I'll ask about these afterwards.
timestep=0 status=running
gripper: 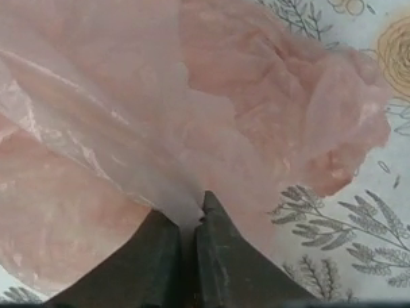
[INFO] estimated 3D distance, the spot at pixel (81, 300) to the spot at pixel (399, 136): 22cm
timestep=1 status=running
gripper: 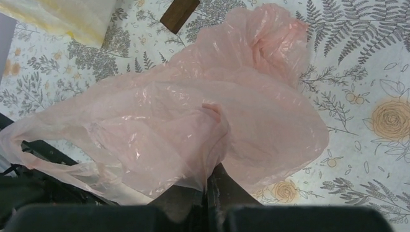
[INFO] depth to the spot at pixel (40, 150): 53cm
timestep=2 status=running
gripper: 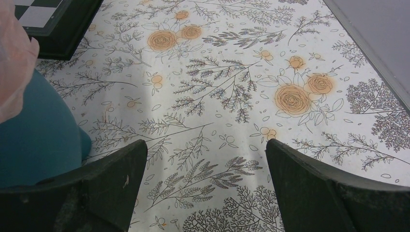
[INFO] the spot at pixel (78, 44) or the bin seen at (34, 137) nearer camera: the bin seen at (34, 137)
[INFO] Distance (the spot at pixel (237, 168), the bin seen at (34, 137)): 16cm
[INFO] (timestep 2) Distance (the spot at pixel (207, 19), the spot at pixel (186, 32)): 4cm
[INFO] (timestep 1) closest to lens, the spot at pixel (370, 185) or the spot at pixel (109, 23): the spot at pixel (370, 185)
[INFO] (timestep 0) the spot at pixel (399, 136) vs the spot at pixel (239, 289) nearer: the spot at pixel (239, 289)
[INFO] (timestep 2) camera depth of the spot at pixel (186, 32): 28cm
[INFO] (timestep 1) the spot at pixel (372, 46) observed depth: 29cm
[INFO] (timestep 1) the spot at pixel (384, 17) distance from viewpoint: 29cm
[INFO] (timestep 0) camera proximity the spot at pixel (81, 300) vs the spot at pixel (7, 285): the spot at pixel (81, 300)
